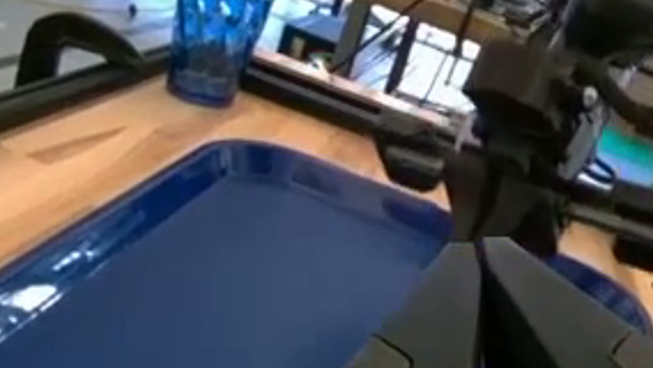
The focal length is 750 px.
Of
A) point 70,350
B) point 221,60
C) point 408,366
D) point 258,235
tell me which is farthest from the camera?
point 221,60

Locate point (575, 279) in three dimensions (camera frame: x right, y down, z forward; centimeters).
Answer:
(20.1, 7.6, 58.5)

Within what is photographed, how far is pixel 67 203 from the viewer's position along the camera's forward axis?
1.606ft

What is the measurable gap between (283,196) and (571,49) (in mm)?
265

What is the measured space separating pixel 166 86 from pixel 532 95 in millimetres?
453

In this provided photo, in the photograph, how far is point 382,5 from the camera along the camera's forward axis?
2.045 meters

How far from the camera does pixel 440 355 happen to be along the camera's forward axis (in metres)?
0.070

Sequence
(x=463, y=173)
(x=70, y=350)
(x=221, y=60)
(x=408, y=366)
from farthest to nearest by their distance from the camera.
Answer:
(x=221, y=60) > (x=463, y=173) > (x=70, y=350) > (x=408, y=366)

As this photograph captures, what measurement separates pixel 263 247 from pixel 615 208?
235mm

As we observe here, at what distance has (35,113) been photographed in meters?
0.585

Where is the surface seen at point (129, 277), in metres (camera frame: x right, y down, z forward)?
(-0.109, 0.052, 0.437)

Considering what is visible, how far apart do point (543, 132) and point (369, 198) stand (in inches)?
9.20

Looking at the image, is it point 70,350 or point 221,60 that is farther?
point 221,60

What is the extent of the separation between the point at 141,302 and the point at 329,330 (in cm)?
10.7

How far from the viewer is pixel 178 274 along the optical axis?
17.74 inches

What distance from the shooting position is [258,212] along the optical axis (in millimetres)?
555

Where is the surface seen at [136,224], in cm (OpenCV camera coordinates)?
(-11.5, 2.4, 47.6)

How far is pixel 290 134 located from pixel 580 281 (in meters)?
0.302

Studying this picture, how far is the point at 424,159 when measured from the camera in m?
0.457

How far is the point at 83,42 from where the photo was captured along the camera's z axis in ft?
2.295

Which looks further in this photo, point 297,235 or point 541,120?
point 297,235

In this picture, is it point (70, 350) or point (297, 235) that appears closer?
point (70, 350)

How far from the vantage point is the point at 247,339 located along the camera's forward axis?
41.4cm
